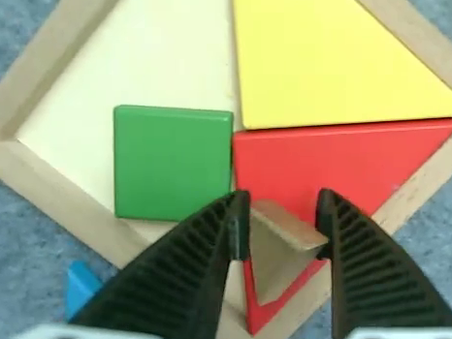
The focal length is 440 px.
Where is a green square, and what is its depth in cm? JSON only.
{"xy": [174, 160], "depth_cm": 13.3}
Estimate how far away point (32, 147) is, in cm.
14.0
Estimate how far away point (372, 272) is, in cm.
9.2
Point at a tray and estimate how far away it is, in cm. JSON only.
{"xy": [77, 15], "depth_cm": 12.7}
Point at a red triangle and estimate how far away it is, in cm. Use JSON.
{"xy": [366, 155], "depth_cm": 13.1}
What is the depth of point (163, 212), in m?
0.14
